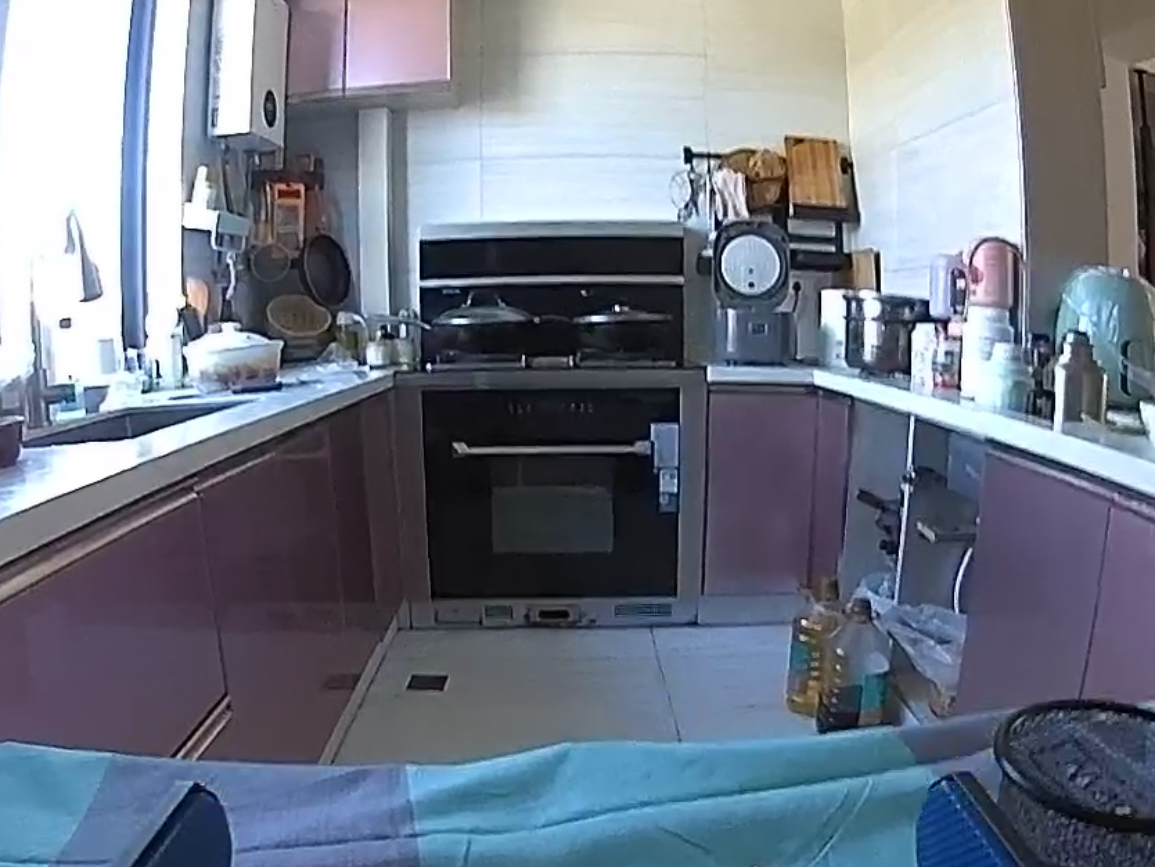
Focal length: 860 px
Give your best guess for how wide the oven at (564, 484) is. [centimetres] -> I'd put it at 85 centimeters.
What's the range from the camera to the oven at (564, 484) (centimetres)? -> 242 centimeters.
